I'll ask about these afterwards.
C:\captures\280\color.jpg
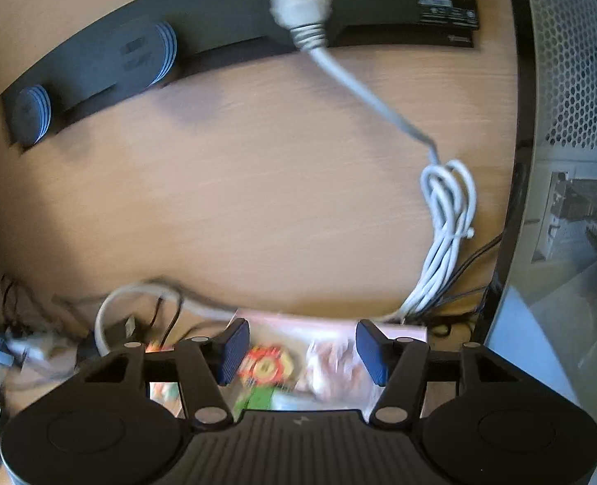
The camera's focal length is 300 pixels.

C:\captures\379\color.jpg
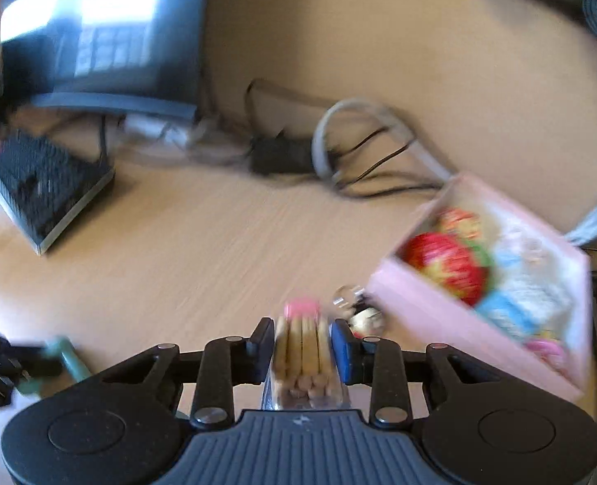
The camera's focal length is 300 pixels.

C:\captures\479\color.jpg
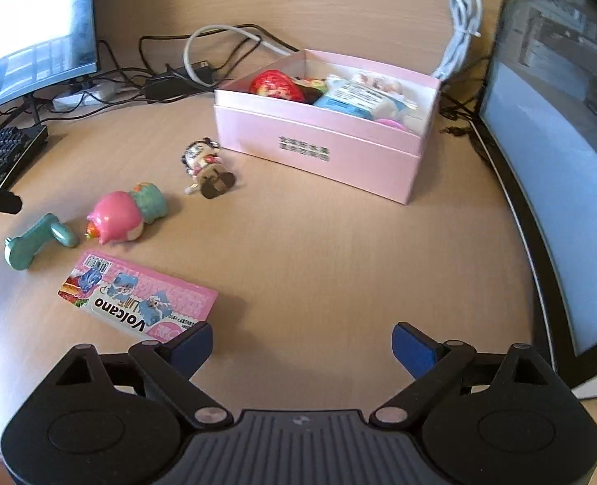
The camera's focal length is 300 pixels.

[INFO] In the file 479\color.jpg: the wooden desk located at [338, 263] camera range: 0.22 m.
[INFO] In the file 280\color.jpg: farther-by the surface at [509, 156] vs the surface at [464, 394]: 0.17 m.
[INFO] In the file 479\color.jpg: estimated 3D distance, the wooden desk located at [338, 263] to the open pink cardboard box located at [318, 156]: 0.10 m.
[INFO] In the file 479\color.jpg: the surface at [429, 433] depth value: 0.05 m.
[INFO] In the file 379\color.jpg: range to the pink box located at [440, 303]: 0.19 m.
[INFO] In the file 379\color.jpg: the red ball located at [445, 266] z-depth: 0.21 m.
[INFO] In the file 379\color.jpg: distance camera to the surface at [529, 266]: 0.21 m.
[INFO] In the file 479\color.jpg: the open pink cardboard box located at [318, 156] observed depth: 0.27 m.
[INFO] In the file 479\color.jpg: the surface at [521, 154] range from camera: 0.23 m.
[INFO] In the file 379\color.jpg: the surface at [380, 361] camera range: 0.08 m.
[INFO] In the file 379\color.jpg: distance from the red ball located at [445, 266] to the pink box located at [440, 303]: 0.03 m.
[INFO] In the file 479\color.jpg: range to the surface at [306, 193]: 0.27 m.
